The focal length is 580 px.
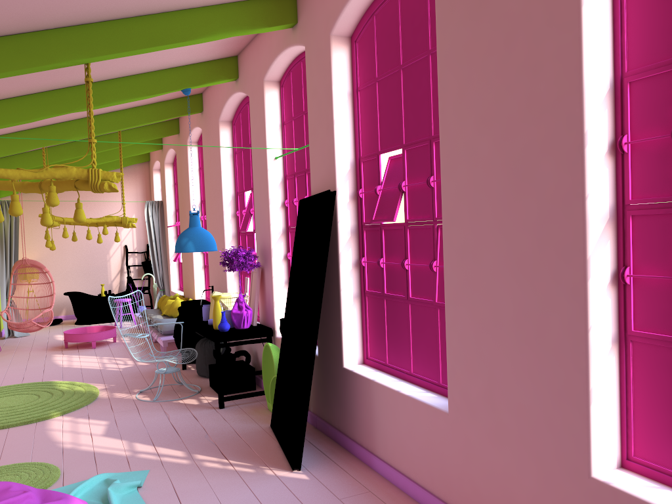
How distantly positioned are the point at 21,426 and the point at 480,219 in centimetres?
527

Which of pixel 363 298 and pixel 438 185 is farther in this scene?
pixel 363 298

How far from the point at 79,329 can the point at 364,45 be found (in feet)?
27.5

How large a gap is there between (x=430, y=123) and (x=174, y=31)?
98.1 inches

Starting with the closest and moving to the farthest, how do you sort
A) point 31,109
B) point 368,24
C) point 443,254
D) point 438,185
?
point 443,254, point 438,185, point 368,24, point 31,109

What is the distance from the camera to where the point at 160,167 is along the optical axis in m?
13.2

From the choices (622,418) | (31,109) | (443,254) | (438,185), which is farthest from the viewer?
(31,109)

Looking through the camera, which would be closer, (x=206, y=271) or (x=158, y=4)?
(x=158, y=4)

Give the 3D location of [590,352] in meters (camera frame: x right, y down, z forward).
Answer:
(1.15, 0.43, 2.64)

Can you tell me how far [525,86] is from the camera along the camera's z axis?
289cm

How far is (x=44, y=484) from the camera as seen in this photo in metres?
4.47

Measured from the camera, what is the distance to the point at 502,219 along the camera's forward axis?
3.10 metres

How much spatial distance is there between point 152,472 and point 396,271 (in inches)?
99.9

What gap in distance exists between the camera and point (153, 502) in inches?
163

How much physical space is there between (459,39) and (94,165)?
3.20 metres

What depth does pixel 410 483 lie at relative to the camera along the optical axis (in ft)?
13.3

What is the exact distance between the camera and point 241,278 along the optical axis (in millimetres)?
8471

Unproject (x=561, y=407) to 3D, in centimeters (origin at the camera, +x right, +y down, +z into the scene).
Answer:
(108, 71, 280)

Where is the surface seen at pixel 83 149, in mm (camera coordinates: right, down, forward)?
(-4457, -1921, 10279)

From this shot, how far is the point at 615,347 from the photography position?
2.71 meters

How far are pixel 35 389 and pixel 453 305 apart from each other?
19.6 ft

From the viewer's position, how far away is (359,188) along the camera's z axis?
16.3ft

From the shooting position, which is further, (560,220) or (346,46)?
(346,46)
